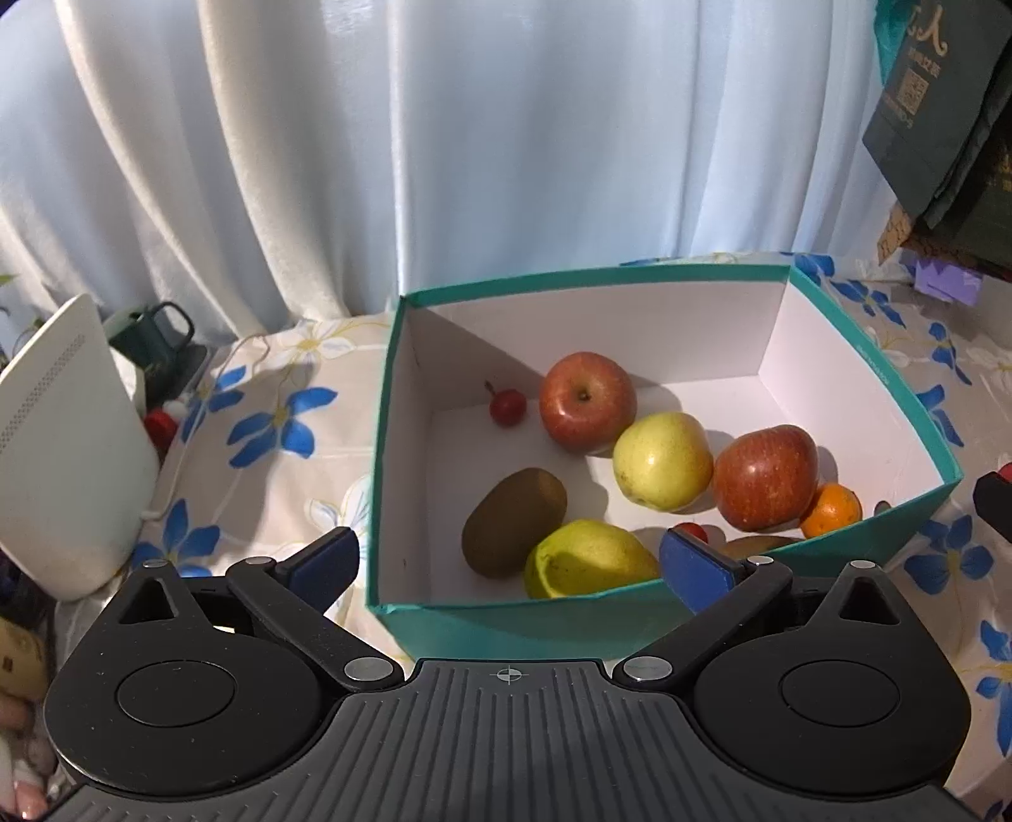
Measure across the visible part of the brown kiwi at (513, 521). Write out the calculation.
Actual size ≈ 7.0 cm
Edge pixels: (473, 569), (553, 475)
Apparent size = √((553 - 473)² + (569 - 475)²) = 123 px
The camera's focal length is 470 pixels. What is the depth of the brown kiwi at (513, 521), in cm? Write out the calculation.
Distance from the camera = focal length × actual size / apparent size = 470 × 7.0 / 123 = 26.7 cm
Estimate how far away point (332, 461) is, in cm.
33.6
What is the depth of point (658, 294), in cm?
30.6
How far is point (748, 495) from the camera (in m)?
0.231
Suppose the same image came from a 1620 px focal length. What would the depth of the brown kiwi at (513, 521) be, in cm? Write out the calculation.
Distance from the camera = focal length × actual size / apparent size = 1620 × 7.0 / 123 = 92.2 cm
